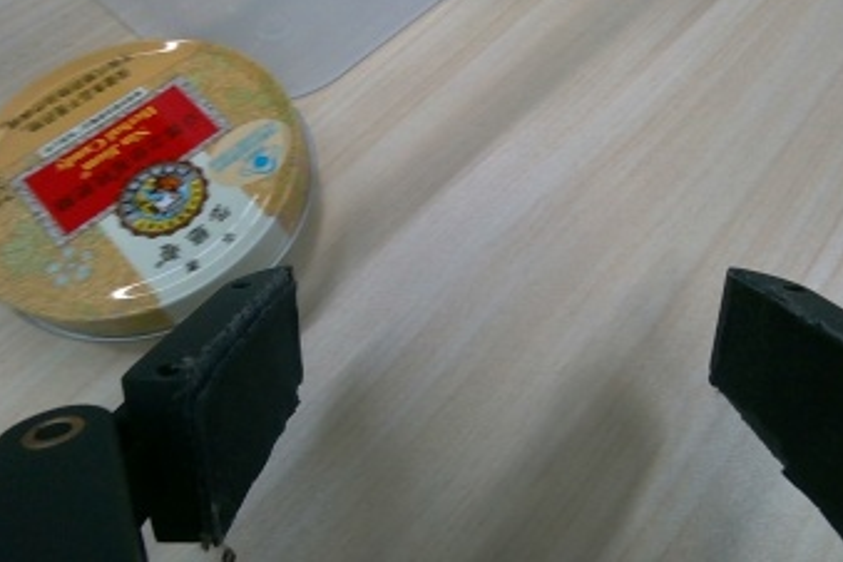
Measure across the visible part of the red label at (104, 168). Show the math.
Physical span ≈ 3.7 cm
Opposite edges: (43, 208), (201, 107)
Span in the image = sqrt((201 - 43)^2 + (208 - 107)^2) = 188 px
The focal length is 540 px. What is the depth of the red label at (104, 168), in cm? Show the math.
Depth = focal length * physical span / span in the image = 540 * 3.7 / 188 = 10.6 cm
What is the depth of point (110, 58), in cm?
12.3
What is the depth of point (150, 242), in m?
0.104
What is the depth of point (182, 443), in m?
0.062
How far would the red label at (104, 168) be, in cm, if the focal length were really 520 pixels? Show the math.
Depth = focal length * physical span / span in the image = 520 * 3.7 / 188 = 10.2 cm
